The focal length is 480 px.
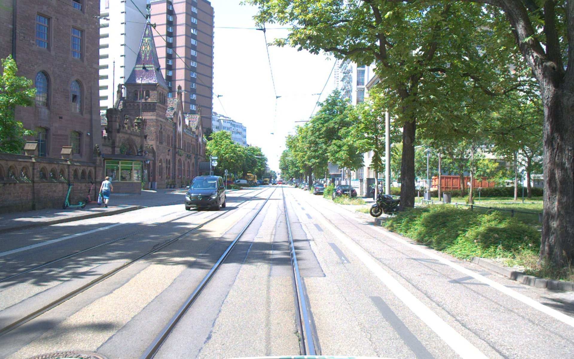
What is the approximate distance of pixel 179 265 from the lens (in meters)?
8.90

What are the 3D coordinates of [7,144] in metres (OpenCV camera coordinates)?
(-12.88, -1.38, 21.87)

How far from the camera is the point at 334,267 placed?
889cm

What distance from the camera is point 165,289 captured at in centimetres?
692

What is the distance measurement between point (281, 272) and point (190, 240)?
501 centimetres

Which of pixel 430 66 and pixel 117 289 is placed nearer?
pixel 117 289

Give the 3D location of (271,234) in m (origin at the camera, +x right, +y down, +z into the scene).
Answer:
(-0.59, 1.64, 14.29)

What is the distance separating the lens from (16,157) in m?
19.8

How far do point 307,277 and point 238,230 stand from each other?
311 inches

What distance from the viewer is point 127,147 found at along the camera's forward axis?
162ft

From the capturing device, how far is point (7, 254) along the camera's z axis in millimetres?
10114

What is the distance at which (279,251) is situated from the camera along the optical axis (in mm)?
10848

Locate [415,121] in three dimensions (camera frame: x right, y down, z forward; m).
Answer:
(5.21, -2.21, 20.40)

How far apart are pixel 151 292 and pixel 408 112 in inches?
526

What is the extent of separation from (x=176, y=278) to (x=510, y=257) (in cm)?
691

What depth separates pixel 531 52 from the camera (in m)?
9.23

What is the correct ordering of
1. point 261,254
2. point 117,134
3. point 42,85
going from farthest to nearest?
point 117,134
point 42,85
point 261,254

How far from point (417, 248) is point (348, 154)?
84.3 ft

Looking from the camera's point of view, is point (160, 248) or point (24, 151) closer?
point (160, 248)

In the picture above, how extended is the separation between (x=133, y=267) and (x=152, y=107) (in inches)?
2012

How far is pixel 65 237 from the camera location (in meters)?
13.5

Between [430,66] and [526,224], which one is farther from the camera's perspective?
[430,66]

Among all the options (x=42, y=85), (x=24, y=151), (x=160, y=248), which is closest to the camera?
(x=160, y=248)
